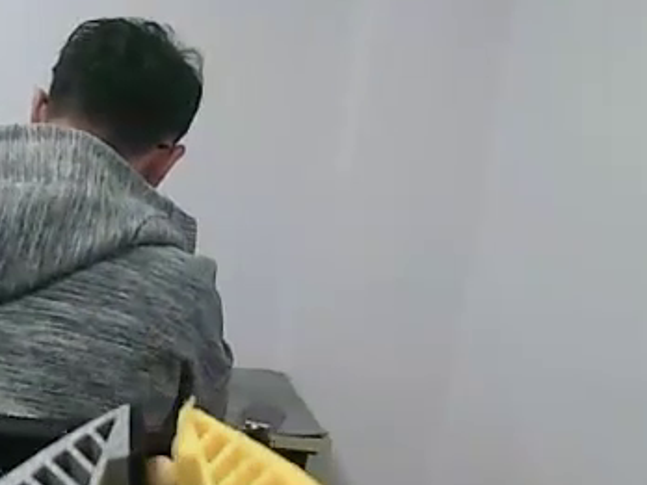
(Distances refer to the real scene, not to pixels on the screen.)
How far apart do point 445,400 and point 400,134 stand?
0.593 m

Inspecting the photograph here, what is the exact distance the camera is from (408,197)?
6.174ft

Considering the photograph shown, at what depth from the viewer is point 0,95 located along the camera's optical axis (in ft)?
7.339

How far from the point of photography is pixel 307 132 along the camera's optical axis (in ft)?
7.547

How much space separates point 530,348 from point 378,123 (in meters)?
0.740

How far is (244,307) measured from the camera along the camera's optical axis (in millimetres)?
2293

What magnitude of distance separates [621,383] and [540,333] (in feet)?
0.679

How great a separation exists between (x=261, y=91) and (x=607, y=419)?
1336 mm

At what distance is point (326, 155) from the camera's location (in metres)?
2.310

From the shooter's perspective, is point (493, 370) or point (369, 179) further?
point (369, 179)

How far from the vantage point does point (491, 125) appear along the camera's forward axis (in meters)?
1.645

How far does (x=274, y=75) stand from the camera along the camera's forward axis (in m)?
2.291

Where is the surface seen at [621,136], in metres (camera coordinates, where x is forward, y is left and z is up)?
(1.313, -0.425, 0.152)

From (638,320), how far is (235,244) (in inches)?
49.15

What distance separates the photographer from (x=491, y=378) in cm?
156.7

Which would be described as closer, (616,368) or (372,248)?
(616,368)

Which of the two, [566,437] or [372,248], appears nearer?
[566,437]

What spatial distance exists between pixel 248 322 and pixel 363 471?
1.778ft

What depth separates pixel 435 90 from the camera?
71.78 inches

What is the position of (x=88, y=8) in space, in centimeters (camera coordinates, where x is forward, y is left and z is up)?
(224.8, 63.3, 63.5)

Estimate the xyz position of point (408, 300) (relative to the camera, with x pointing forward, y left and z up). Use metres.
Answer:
(1.858, -0.179, -0.124)
